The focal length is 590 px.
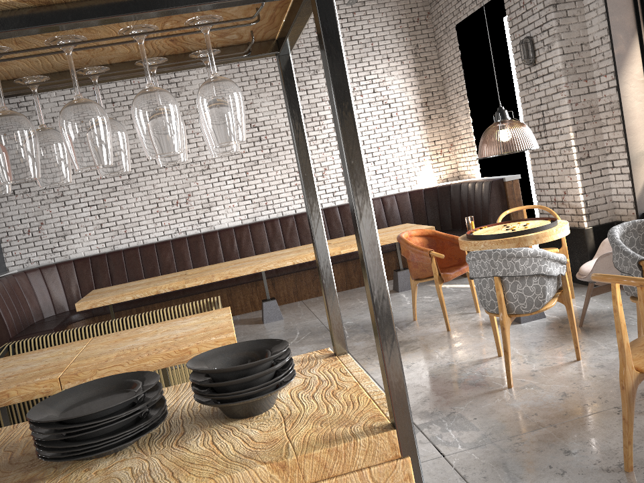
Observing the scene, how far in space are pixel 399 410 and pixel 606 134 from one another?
18.0 ft

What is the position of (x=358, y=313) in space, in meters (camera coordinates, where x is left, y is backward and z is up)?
(-0.41, -6.70, -0.81)

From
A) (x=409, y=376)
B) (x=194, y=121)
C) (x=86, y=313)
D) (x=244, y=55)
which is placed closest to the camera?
(x=244, y=55)

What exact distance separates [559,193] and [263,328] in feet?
11.7

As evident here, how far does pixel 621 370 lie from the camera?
8.86ft

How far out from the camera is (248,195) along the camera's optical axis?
8.82m

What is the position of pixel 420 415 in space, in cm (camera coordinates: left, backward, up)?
(-62, -375, -109)

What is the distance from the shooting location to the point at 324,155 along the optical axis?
9.00m

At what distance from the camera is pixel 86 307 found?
21.0 feet

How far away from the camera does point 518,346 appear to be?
464 cm

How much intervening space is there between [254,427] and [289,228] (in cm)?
714

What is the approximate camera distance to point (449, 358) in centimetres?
467

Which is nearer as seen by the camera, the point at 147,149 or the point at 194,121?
the point at 147,149

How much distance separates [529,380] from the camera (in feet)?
13.0

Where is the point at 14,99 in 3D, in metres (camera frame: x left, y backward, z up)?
(4.24, -8.14, 1.96)

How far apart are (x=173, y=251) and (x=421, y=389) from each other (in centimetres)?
497

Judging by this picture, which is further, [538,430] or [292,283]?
[292,283]

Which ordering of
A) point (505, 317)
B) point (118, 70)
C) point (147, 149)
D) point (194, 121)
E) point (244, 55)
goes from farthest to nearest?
point (194, 121) > point (505, 317) > point (244, 55) > point (118, 70) > point (147, 149)

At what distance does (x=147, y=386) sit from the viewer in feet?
4.67

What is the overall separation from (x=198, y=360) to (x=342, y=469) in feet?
1.63

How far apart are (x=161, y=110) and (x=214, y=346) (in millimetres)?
2449

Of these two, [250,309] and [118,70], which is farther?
[250,309]

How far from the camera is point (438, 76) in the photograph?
924 cm
